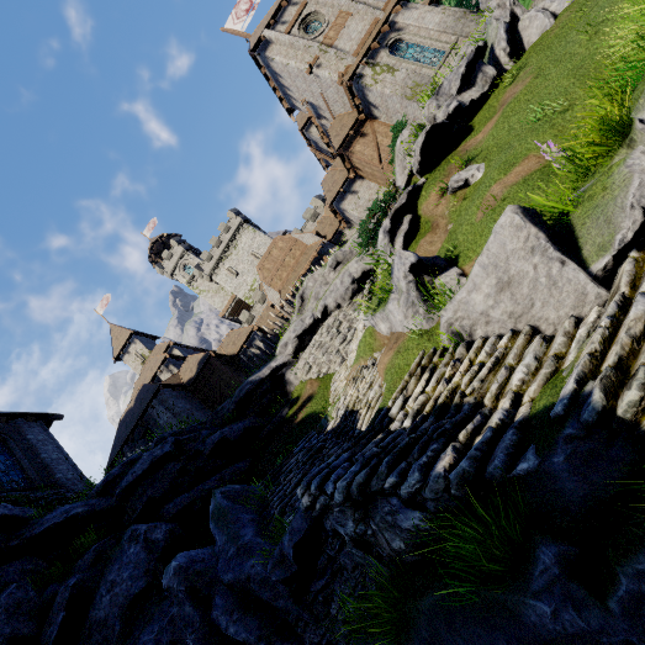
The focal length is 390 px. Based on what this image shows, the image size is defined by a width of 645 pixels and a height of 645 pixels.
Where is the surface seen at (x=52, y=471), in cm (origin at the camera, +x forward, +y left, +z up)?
(1839, 1281, -709)

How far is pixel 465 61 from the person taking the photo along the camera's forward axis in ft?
46.3

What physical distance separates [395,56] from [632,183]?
25.6m

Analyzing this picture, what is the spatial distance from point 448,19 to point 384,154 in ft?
26.7

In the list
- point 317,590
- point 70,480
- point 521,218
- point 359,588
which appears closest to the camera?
point 521,218

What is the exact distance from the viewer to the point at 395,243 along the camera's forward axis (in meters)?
13.3

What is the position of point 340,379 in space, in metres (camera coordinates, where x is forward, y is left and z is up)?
(16.90, -0.79, -2.44)

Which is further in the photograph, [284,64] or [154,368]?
[154,368]

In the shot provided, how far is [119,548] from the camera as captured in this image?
12.6m

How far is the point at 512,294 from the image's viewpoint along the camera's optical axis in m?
6.26

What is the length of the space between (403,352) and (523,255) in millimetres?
3779

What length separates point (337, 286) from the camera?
2034cm

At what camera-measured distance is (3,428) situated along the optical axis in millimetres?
19274

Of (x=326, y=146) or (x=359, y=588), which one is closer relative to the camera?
(x=359, y=588)

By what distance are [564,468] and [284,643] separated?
7.30 m

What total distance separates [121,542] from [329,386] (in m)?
9.93

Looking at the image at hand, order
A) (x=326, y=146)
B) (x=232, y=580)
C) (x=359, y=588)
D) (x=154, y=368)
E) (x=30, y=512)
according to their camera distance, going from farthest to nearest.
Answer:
(x=326, y=146)
(x=154, y=368)
(x=30, y=512)
(x=232, y=580)
(x=359, y=588)

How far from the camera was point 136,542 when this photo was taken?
497 inches

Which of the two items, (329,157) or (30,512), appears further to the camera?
(329,157)

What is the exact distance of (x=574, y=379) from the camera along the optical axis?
3.96 m

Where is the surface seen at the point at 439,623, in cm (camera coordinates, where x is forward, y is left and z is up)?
(386, -115, -296)

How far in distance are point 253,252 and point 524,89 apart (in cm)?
4864

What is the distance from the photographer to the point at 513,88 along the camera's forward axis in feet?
42.5
